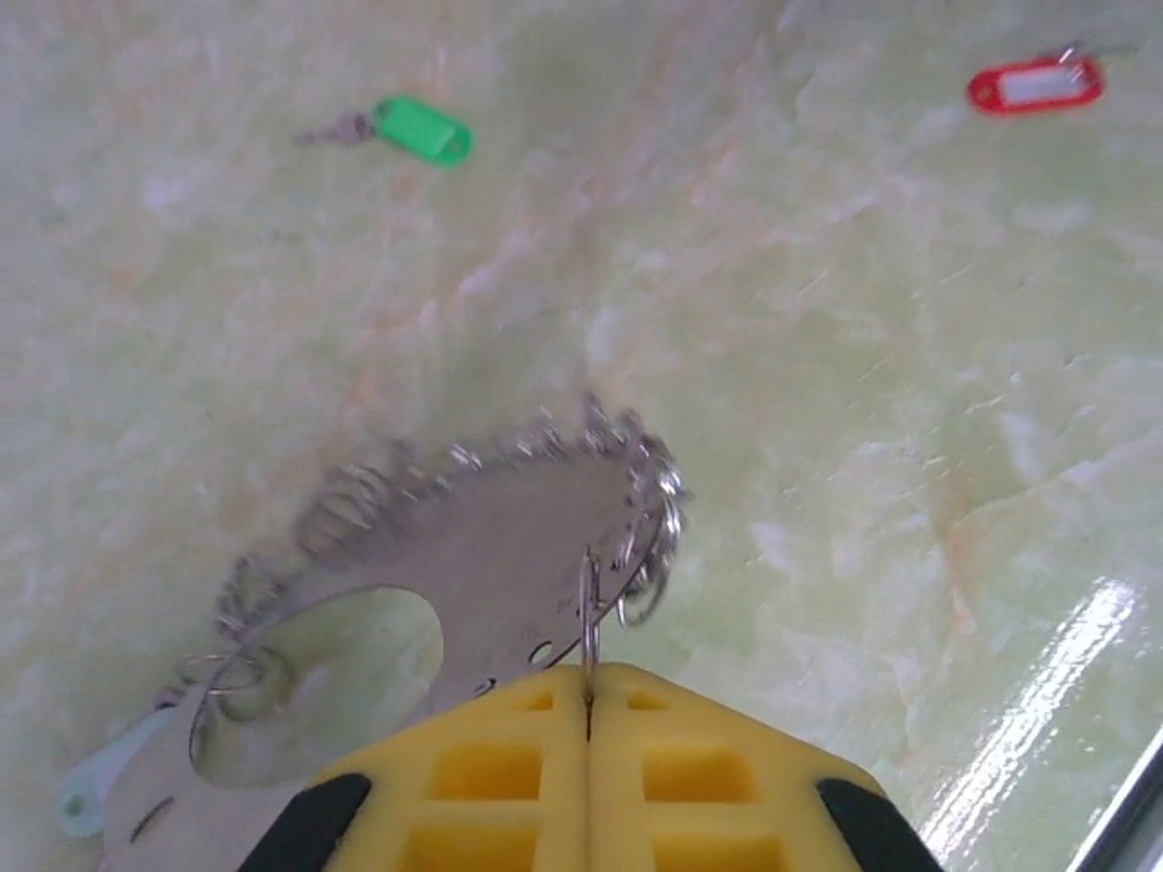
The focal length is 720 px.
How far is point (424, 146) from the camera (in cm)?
29.2
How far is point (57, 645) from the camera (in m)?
0.239
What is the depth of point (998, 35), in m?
0.286
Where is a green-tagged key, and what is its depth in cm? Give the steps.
Location: (402, 118)
Edges: (410, 152), (431, 109)
Apparent span = √((431 − 410)² + (152 − 109)²) = 48 px
True span ≈ 2.1 cm
Distance = focal length × true span / apparent span = 720 × 2.1 / 48 = 31.5 cm
